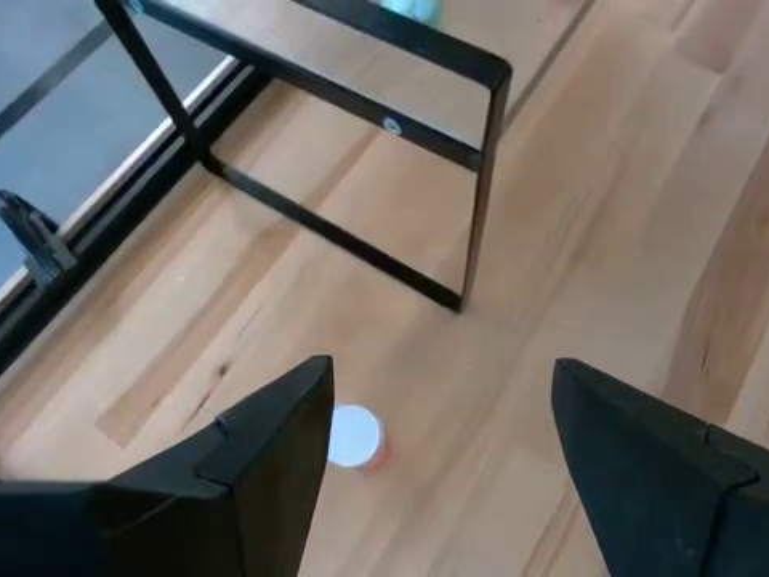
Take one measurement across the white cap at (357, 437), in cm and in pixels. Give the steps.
Actual span ≈ 2.7 cm
Edges: (357, 404), (357, 468)
Span in the image = 468 - 404 = 64 px
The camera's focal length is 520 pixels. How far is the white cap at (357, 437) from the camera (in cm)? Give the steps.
Distance from the camera = focal length · actual span / span in the image = 520 · 2.7 / 64 = 21.9 cm
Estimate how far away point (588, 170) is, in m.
0.340
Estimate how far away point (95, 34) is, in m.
1.585
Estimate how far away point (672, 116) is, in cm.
35.2
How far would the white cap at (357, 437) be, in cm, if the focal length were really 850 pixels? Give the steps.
Distance from the camera = focal length · actual span / span in the image = 850 · 2.7 / 64 = 35.9 cm
